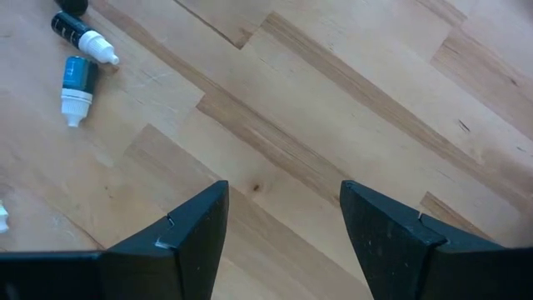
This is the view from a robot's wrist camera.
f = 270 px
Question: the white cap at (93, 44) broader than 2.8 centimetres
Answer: No

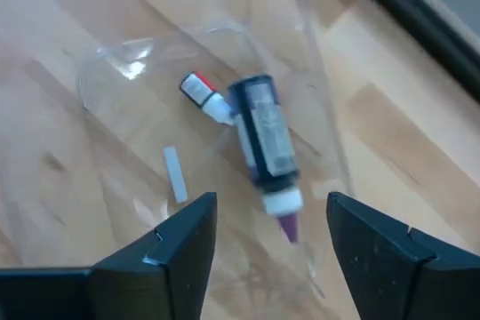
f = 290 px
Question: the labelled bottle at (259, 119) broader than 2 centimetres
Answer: Yes

